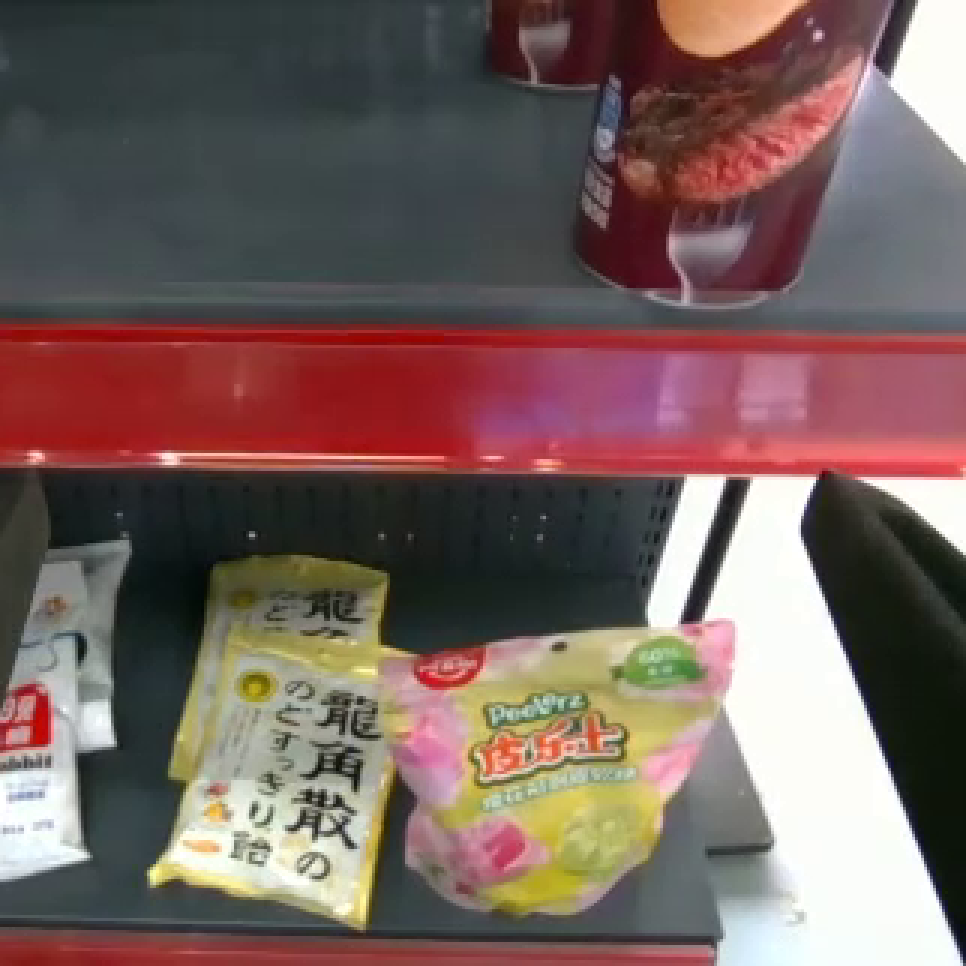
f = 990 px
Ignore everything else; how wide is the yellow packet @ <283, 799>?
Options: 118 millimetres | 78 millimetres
118 millimetres

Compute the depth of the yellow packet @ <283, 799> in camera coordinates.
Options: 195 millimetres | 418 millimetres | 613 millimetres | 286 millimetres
613 millimetres

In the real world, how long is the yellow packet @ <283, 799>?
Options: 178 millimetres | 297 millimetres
178 millimetres

